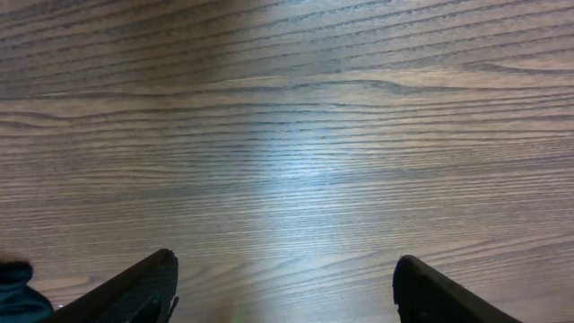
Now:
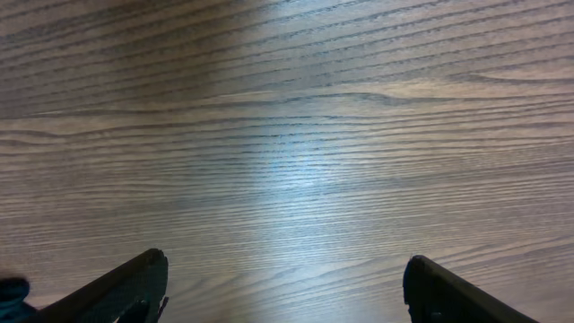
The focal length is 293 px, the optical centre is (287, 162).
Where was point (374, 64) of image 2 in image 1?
[386, 50]
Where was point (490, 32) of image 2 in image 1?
[507, 19]
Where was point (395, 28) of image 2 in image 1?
[409, 12]
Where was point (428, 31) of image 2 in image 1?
[443, 17]
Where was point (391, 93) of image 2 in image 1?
[402, 81]
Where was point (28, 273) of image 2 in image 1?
[31, 257]
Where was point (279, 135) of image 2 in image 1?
[286, 123]
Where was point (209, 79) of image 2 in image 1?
[216, 62]
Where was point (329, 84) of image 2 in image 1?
[339, 71]
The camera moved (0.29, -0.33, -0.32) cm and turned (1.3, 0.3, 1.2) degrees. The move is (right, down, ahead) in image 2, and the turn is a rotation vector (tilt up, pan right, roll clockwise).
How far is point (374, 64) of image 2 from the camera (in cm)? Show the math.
In image 1: (386, 50)
Lens distortion: small
Without the rotation = (386, 50) rotated by (-1.3, -0.3, -1.2) degrees = (381, 56)
Parallax in y = 56 - 64 = -8 px, too small to triangulate
Estimated depth ≈ 16.2 cm
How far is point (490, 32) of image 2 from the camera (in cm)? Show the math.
In image 1: (507, 19)
Lens distortion: small
Without the rotation = (507, 19) rotated by (-1.3, -0.3, -1.2) degrees = (499, 23)
Parallax in x = 499 - 490 = 9 px, too small to triangulate
Estimated depth ≈ 15.8 cm
